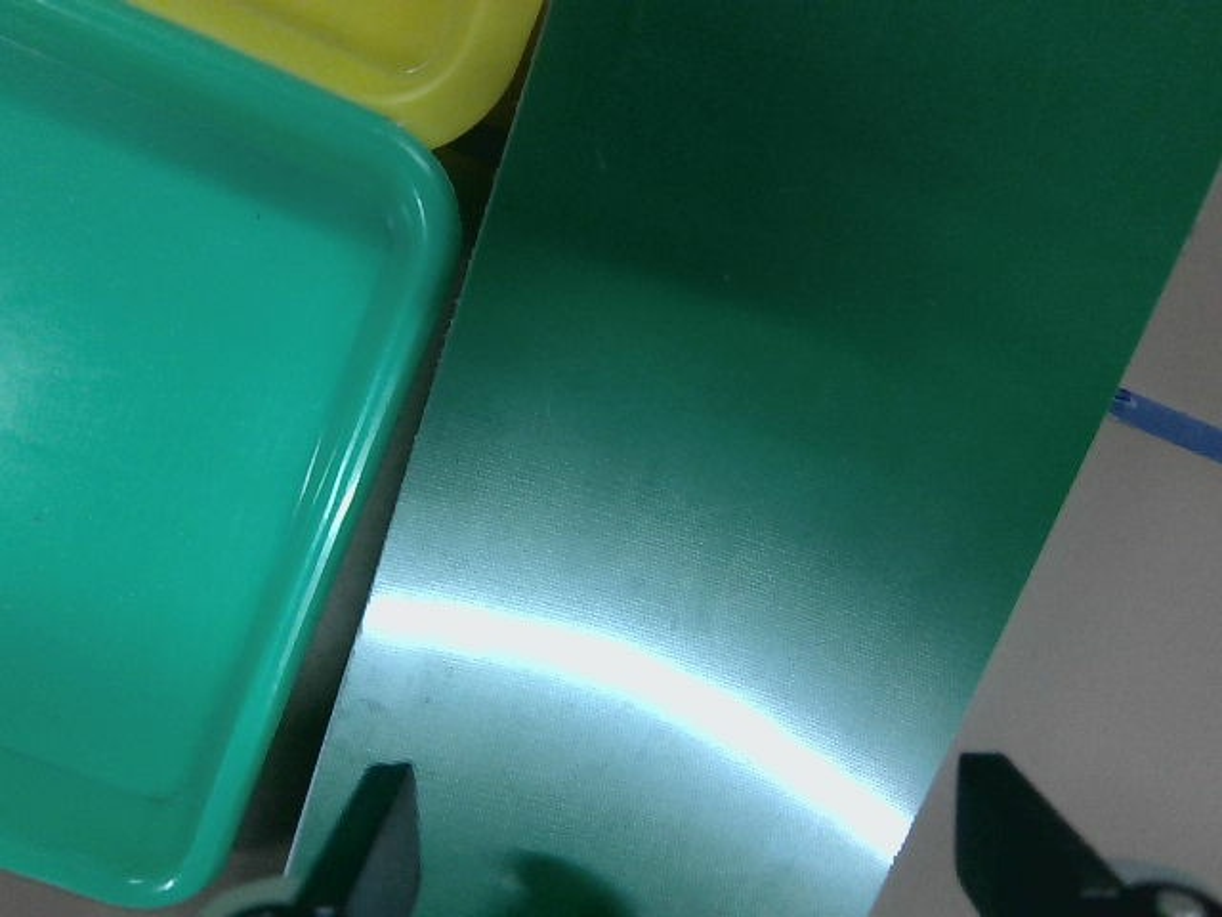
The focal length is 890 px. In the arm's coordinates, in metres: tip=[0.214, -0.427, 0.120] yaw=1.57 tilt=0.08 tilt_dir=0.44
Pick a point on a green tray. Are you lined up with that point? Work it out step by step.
Green tray: at (226, 239)
Going straight down, the gripper lands at: (655, 650)
Gap right in the image ≈ -0.115 m
Gap up in the image ≈ 0.103 m
Image right, in the arm's axes = (cos(yaw), sin(yaw)) = (cos(1.57), sin(1.57)) = (0.001, 1.000)
Image up, in the arm's axes = (-sin(yaw), cos(yaw)) = (-1.000, 0.001)
Move = gap right · image right + gap up · image up = -0.115 · (0.001, 1.000) + 0.103 · (-1.000, 0.001) = (-0.103, -0.115) m
New position = tip + move = (0.214, -0.427) + (-0.103, -0.115) = (0.111, -0.542) m
Length of the move = √((-0.103)² + (-0.115)²) = 0.154 m
Lined up (within 0.02 m)? 0.154 ≥ 0.02, so no
